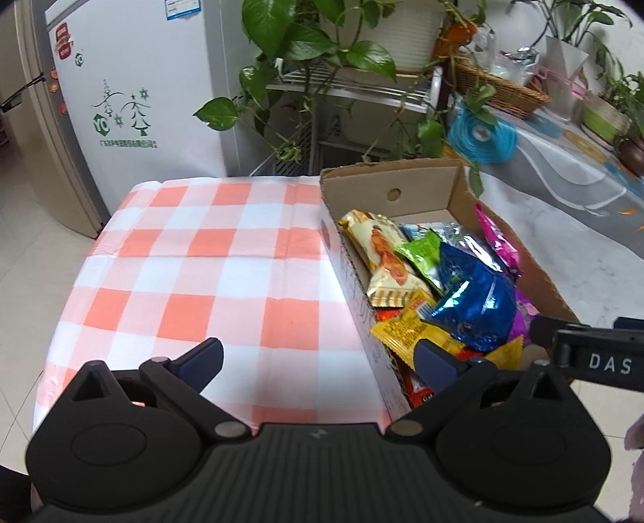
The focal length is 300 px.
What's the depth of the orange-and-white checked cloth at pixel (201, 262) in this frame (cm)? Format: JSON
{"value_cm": 33.6}
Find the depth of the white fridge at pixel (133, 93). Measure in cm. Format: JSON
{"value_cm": 38.0}
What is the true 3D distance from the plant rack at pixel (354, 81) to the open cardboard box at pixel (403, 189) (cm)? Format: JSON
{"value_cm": 17.2}
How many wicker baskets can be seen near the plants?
Just one
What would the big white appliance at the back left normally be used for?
It is normally used to keep food and drinks cold.
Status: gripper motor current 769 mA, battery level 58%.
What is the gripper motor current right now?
The gripper motor current is 769 mA.
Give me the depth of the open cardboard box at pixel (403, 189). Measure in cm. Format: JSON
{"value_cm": 35.1}
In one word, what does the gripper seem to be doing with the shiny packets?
Packing
